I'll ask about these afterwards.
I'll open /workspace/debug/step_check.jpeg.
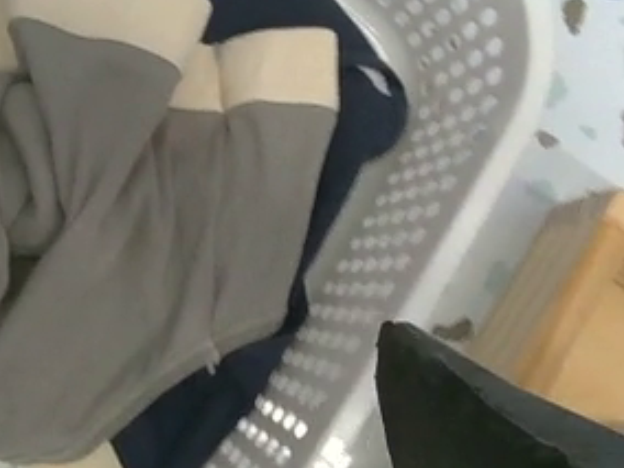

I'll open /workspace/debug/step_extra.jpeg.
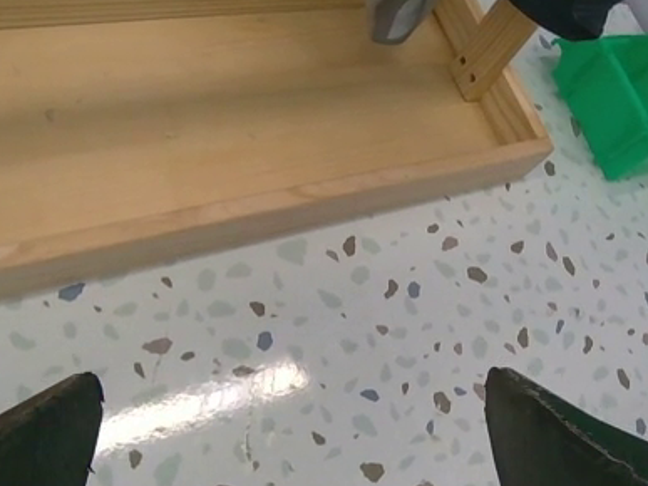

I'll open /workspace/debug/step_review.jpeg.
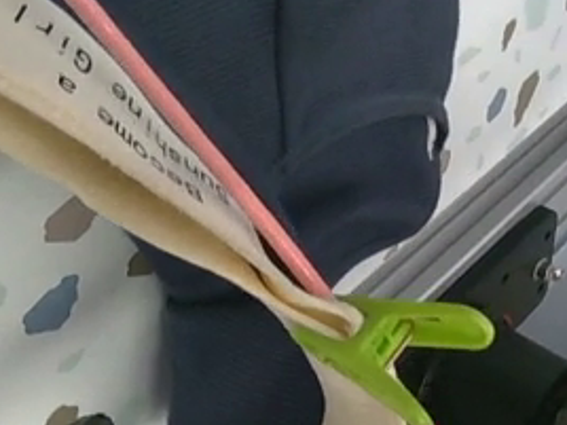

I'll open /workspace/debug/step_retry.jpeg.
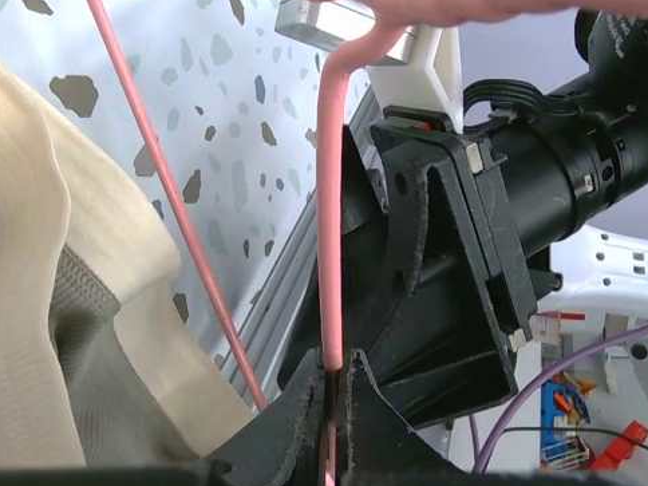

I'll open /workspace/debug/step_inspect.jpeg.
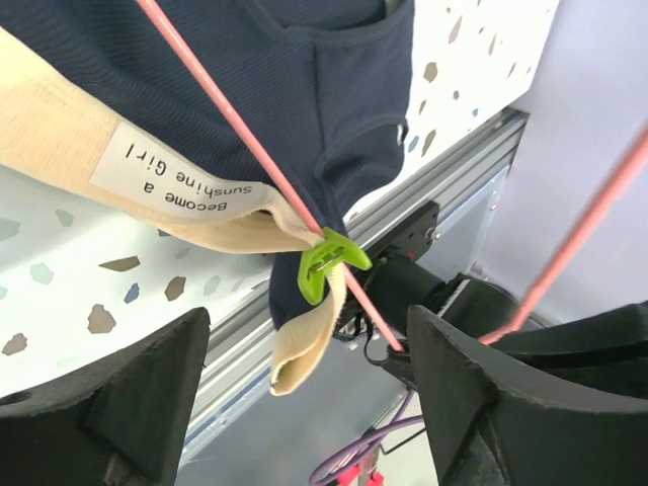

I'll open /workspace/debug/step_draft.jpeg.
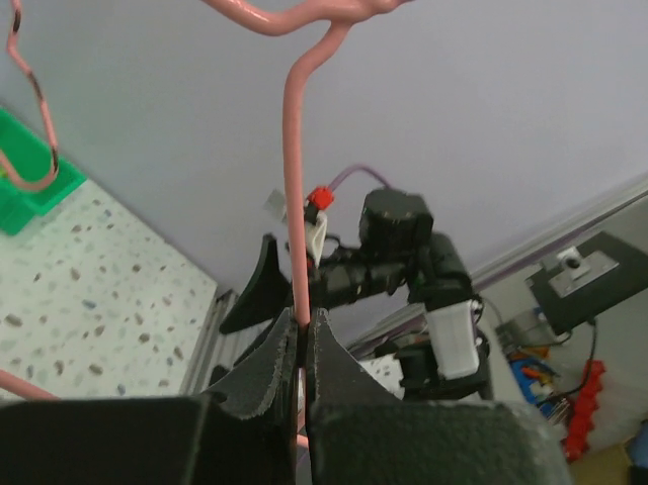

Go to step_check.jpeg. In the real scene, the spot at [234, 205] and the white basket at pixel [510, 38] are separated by 120mm, point to point.
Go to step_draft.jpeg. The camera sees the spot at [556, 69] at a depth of 613mm.
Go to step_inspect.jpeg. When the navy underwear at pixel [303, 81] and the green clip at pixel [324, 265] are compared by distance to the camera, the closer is the green clip.
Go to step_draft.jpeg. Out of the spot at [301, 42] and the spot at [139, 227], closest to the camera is the spot at [301, 42].
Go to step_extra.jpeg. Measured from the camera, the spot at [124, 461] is 431mm away.
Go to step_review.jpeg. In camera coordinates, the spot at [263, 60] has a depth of 235mm.
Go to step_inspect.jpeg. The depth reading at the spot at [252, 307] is 288mm.
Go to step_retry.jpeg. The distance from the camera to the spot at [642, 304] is 341mm.
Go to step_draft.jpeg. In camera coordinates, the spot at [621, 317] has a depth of 2511mm.
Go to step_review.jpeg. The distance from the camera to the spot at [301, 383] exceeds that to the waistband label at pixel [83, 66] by 81mm.
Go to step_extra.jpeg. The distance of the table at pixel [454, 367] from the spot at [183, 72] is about 345mm.
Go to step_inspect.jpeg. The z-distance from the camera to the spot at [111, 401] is 79mm.
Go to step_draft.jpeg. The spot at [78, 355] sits 542mm from the camera.
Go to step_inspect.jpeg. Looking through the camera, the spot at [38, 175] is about 141mm away.
